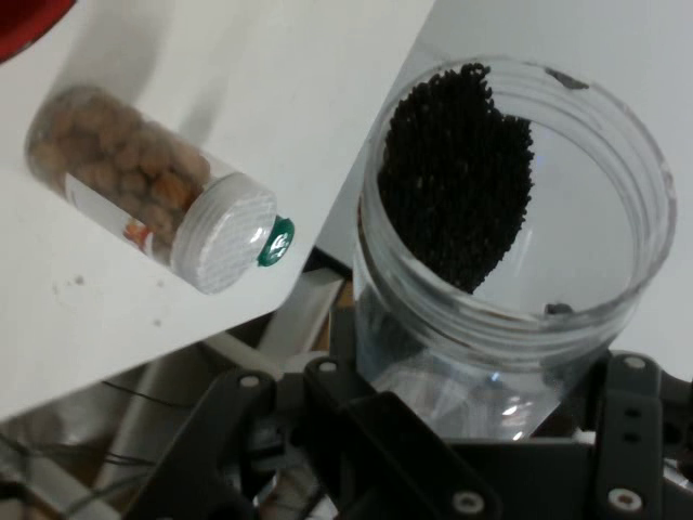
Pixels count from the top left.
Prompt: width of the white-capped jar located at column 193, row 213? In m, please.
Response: Approximately 0.06 m.

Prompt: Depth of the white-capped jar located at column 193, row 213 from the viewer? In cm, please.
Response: Approximately 32 cm.

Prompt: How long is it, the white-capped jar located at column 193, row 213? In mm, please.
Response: Approximately 165 mm.

